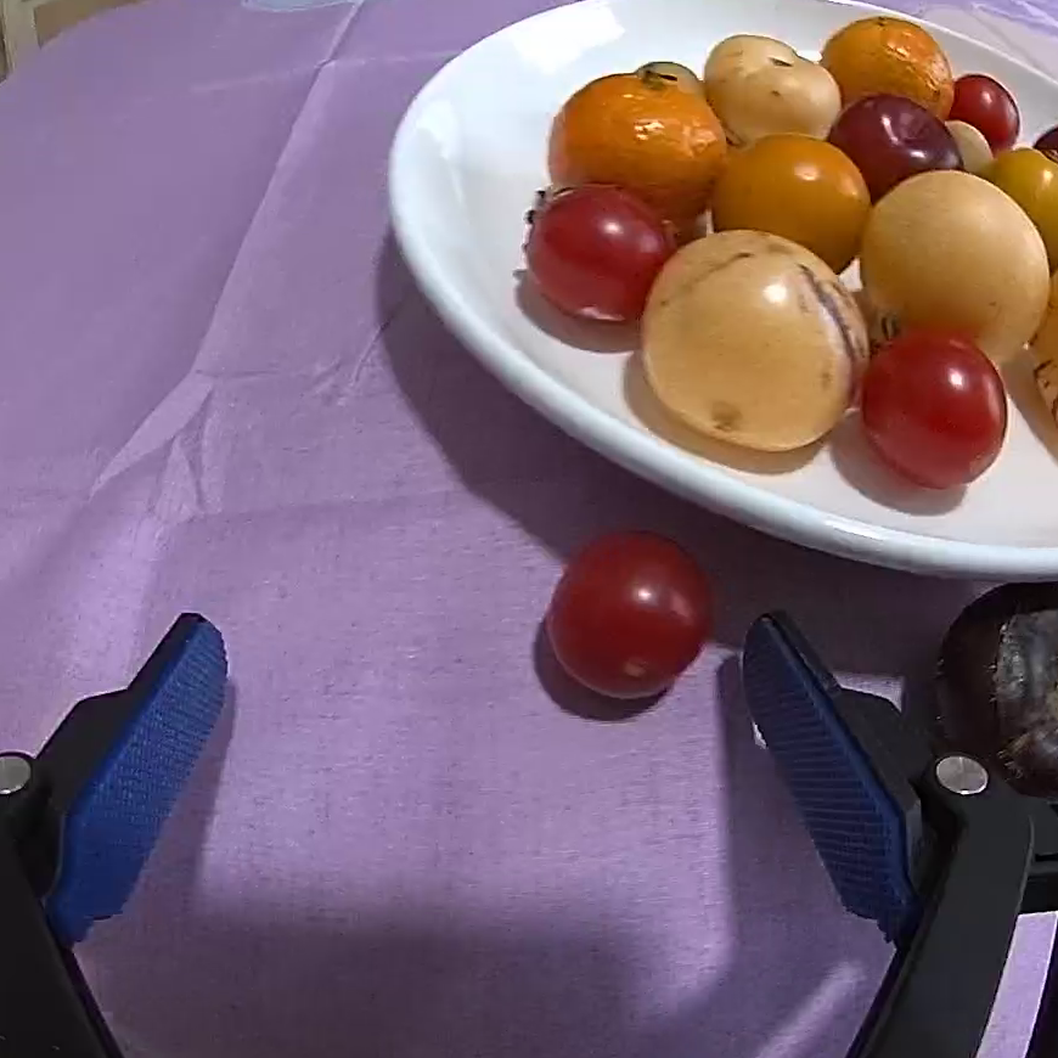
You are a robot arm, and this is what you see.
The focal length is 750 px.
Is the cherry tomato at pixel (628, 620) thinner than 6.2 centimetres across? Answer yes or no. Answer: yes
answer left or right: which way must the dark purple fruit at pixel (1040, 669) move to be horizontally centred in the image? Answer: left
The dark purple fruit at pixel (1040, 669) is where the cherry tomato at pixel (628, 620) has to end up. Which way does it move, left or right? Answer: right
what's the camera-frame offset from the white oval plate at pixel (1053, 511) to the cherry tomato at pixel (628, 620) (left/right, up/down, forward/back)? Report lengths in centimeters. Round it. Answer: left by 10 centimetres / down by 1 centimetre / back by 1 centimetre
